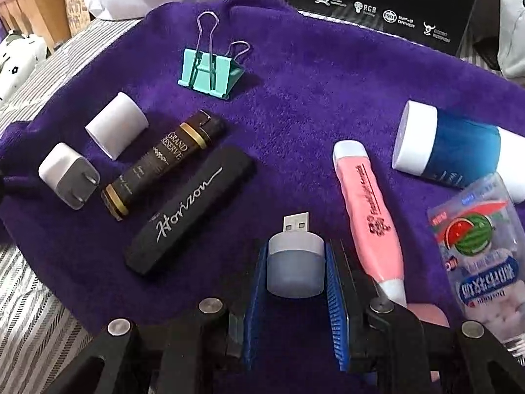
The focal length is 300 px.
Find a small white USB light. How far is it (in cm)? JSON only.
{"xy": [295, 265], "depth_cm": 10.8}
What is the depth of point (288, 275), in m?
0.108
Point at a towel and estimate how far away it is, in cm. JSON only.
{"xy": [339, 93], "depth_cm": 18.2}
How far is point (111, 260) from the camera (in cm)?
12.7
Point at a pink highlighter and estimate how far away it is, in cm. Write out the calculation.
Position in the image: (370, 226)
Edge pixels: (350, 229), (392, 218)
Span in pixels = √((392 - 350)² + (229 - 218)²) = 43 px
True span ≈ 1.7 cm
Distance from the camera = focal length · true span / span in pixels = 300 · 1.7 / 43 = 11.9 cm
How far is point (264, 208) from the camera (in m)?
0.142
